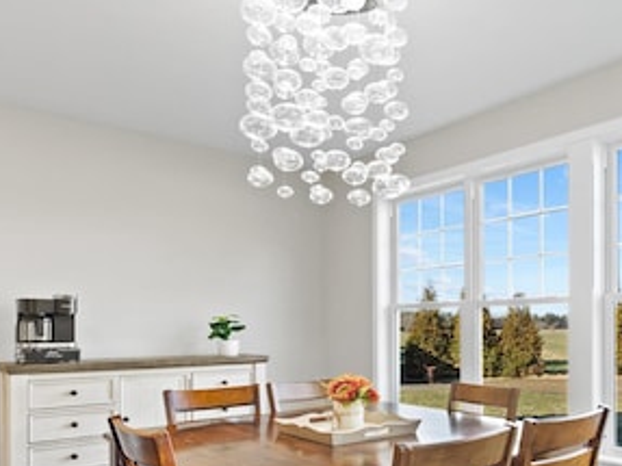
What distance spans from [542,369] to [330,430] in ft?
6.35

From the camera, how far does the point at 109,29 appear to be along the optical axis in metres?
3.24

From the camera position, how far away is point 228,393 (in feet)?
9.52

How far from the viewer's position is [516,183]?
3.82 m

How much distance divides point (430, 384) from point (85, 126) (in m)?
3.00

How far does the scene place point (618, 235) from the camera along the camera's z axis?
3134 millimetres

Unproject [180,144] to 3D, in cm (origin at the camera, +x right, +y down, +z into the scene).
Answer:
(-90, -62, 493)

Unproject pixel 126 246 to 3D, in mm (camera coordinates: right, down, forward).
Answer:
(-1232, 136, 4609)

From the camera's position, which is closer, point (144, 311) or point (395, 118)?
point (395, 118)

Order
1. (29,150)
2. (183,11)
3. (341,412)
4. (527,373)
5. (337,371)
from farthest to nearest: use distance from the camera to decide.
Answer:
(337,371), (29,150), (527,373), (183,11), (341,412)

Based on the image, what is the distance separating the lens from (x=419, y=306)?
4.47 m

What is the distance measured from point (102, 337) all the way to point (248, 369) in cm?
98

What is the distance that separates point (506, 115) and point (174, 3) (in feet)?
6.56

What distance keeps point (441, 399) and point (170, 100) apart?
2.77 metres

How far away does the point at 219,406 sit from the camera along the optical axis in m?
2.88

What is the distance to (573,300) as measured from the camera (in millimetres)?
3189

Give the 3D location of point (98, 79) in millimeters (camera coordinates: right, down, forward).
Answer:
(-1122, -816, 3844)

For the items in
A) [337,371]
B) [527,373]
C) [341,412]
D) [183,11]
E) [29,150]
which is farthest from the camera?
[337,371]

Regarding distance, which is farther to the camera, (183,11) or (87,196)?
(87,196)

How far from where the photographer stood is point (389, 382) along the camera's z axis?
182 inches

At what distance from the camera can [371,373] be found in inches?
185

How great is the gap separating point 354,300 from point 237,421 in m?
2.44
